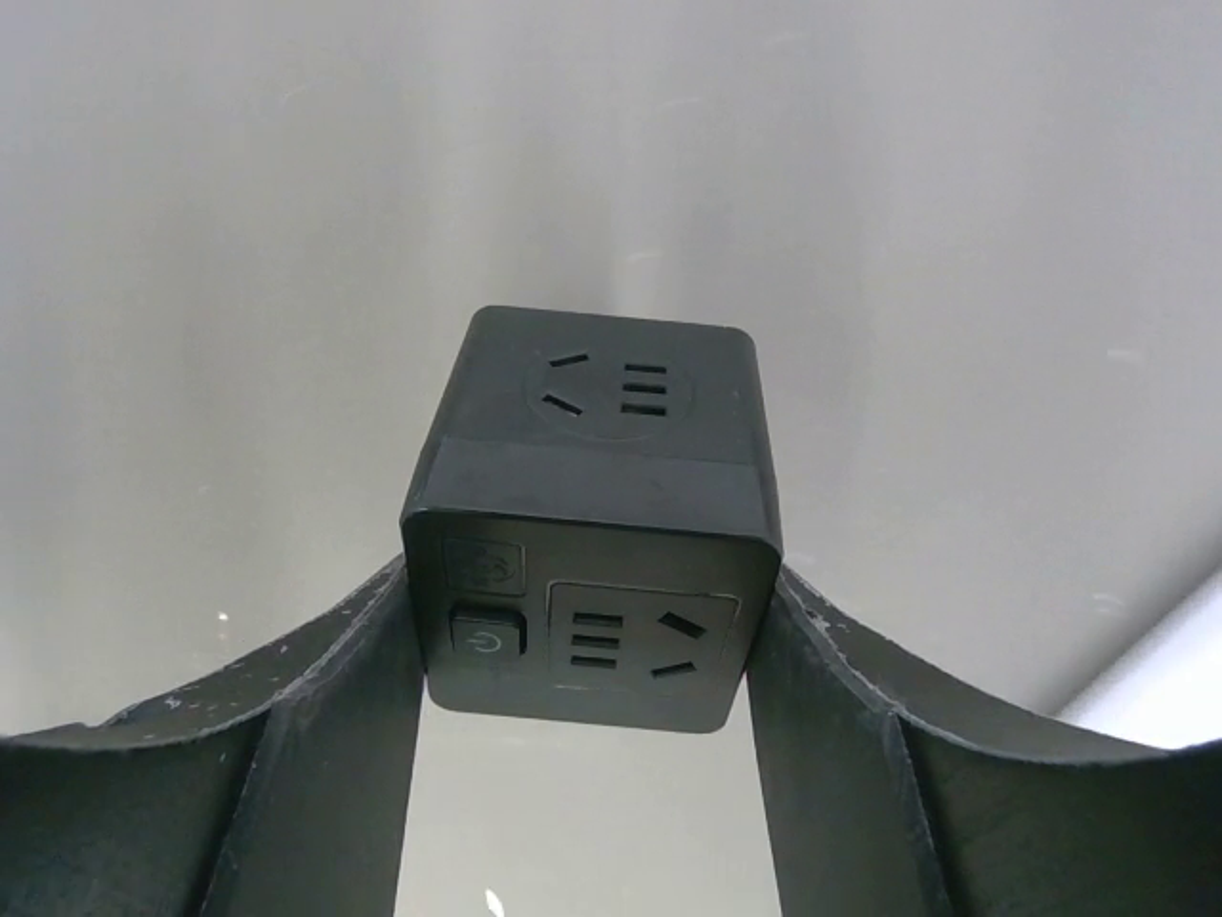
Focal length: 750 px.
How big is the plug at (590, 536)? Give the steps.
Physical size ≈ 8.0 cm
Edge pixels: (574, 719), (611, 318)
Apparent size = √((611 − 574)² + (719 − 318)²) = 403 px
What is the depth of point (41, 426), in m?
0.26
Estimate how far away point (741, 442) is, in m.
0.13
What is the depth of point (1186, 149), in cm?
24.1
